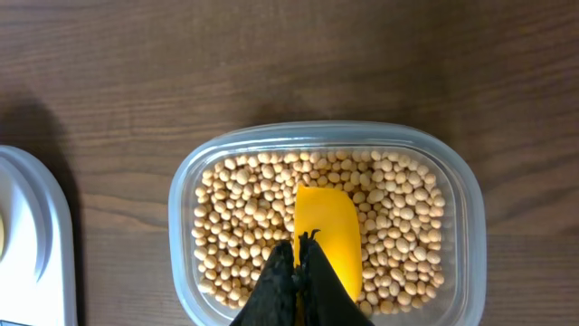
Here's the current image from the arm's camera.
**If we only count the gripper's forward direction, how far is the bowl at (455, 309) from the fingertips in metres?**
0.026 m

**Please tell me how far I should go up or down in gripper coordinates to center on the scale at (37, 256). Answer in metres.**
down 0.102 m

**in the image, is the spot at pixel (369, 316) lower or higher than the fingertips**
lower

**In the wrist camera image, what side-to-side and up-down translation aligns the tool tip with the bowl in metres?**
right 0.080 m; down 0.051 m

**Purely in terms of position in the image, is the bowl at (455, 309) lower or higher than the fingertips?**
lower

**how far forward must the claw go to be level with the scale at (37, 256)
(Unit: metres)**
0.114 m

